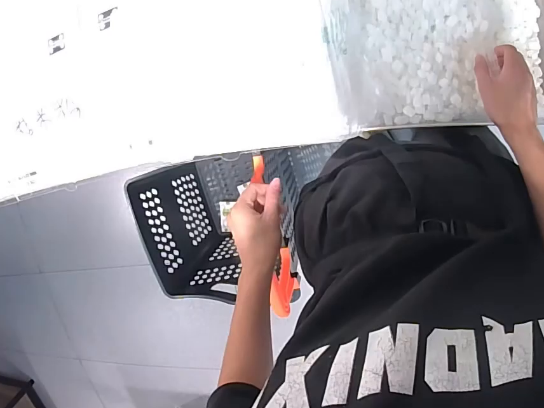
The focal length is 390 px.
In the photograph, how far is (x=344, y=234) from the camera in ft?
1.375

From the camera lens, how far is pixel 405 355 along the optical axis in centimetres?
21.8

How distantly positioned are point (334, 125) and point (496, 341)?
14.81 inches

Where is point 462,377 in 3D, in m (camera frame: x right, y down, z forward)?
(0.116, 0.104, 0.201)

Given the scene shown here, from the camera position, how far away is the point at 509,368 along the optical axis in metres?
0.193

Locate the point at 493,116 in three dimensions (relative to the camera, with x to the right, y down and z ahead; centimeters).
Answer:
(29.4, -12.8, 45.9)

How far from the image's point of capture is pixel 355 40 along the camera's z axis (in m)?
0.516

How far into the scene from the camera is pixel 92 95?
1.787 ft

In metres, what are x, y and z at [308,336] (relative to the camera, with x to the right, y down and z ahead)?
(0.027, 0.100, 0.283)

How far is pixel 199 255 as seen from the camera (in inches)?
51.22

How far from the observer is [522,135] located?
16.83 inches

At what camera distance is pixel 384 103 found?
54.5 centimetres

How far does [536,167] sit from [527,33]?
0.252 metres

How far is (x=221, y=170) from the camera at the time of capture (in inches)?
58.19
